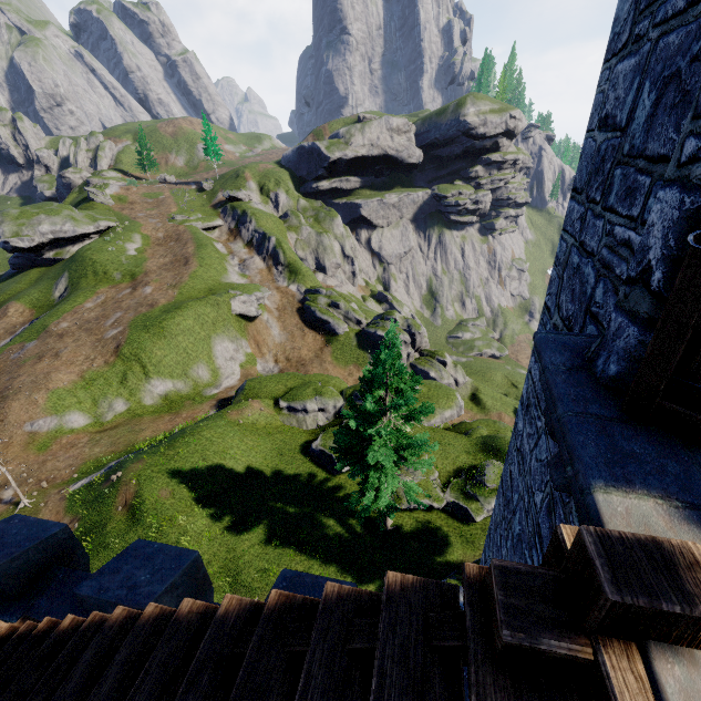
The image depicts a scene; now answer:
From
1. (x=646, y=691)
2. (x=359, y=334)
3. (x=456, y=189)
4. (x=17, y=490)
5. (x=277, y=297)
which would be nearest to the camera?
(x=646, y=691)

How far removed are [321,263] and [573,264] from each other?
194 feet

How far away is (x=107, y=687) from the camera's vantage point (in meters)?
2.10

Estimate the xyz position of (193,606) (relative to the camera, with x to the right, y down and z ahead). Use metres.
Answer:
(-1.02, 1.65, 2.29)

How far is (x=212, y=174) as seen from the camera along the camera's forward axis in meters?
73.0

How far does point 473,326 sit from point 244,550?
63506mm

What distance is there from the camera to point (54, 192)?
2771 inches

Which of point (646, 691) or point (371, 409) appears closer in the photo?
point (646, 691)

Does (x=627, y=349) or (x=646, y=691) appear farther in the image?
(x=627, y=349)

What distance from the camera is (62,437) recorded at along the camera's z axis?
2725 centimetres

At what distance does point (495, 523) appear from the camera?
6.76 meters

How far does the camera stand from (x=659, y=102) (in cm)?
247

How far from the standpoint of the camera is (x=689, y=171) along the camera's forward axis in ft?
5.61

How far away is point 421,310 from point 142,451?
59.5 meters

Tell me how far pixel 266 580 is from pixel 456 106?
266ft

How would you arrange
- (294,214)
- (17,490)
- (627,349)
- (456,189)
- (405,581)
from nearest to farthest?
(405,581) → (627,349) → (17,490) → (294,214) → (456,189)

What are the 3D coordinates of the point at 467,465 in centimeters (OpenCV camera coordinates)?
(793, 774, 2387)

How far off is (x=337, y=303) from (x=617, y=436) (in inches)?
1690

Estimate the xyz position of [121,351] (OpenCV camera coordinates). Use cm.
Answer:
(-2109, 8, 3265)

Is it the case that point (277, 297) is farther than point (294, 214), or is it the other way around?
point (294, 214)

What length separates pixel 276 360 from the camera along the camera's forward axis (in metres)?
40.9

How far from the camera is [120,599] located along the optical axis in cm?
544

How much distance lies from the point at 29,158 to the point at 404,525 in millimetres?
106179
